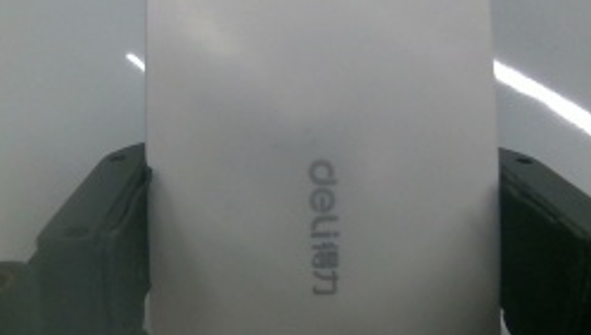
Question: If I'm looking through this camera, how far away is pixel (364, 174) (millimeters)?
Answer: Around 85mm.

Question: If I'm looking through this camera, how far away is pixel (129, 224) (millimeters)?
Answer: Around 76mm.

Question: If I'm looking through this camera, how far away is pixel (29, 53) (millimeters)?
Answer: Around 161mm.

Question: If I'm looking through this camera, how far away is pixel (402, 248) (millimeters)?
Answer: Around 85mm.

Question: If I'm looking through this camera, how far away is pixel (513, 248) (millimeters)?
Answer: Around 85mm.

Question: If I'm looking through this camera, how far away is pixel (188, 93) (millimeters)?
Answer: Around 86mm.

